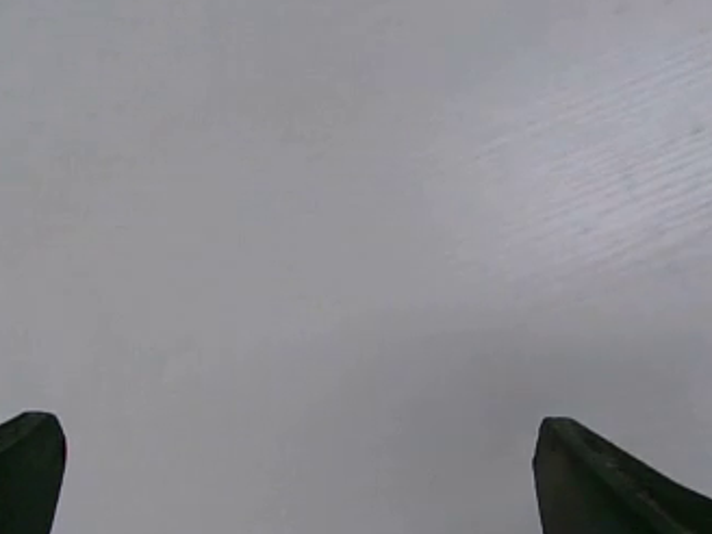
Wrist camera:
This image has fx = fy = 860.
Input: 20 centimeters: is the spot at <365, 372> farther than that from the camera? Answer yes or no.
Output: yes
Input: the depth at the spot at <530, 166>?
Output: 36.8 centimeters
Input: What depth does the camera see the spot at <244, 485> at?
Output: 40.3 centimeters
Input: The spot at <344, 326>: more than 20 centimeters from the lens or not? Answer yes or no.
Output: yes
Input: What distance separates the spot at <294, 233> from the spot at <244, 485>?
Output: 12.3 centimeters
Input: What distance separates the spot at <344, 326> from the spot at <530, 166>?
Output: 10.8 centimeters
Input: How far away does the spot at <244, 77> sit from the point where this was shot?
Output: 41.8 centimeters
